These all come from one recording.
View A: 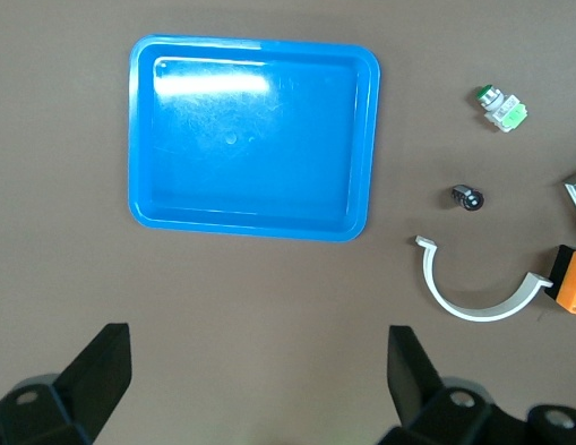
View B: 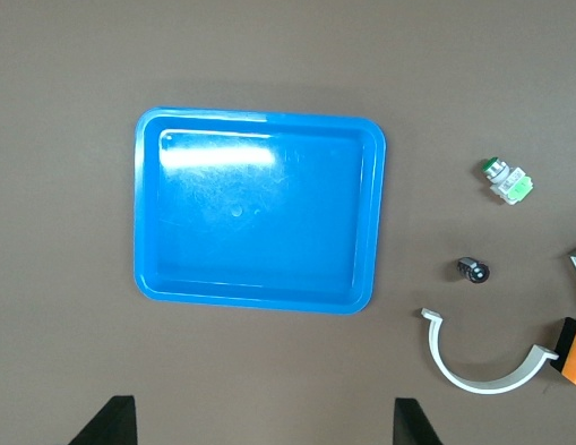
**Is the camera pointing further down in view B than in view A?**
no

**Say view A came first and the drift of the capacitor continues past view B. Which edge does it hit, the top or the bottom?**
the bottom

